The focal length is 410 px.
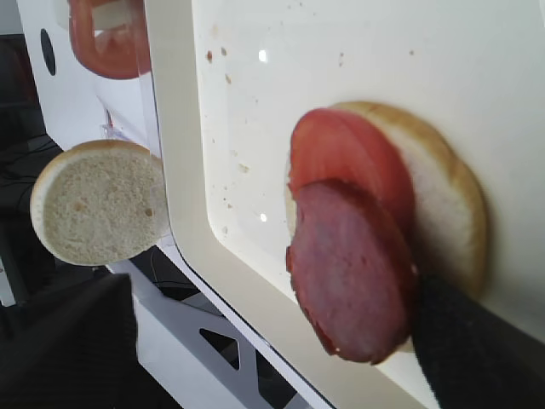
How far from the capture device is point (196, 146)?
0.26 metres

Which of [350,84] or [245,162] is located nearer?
[350,84]

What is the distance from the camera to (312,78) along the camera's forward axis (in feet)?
0.56

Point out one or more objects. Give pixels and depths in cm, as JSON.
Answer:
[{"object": "bun", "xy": [448, 205], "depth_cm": 12.2}, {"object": "patty", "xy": [353, 272], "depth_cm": 12.6}, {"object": "tomato", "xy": [341, 157], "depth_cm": 13.7}]

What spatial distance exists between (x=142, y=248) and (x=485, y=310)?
264 millimetres

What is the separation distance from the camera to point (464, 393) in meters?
0.09

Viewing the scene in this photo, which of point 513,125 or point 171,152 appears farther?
point 171,152

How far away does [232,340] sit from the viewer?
0.45 metres

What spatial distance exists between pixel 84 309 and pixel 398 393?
139mm

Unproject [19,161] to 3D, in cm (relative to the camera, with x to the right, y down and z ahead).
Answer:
(-142.9, -16.9, 234.4)

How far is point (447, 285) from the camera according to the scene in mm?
108

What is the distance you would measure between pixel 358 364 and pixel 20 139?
267.0 cm

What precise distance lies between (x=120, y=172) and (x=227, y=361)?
0.25m

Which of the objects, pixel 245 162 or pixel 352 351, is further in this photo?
pixel 245 162

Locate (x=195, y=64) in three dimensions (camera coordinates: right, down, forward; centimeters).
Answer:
(-4.6, -7.4, 24.3)

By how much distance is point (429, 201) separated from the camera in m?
0.13

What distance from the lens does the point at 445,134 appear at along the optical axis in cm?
13.0

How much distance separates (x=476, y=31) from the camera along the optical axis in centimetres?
11.6
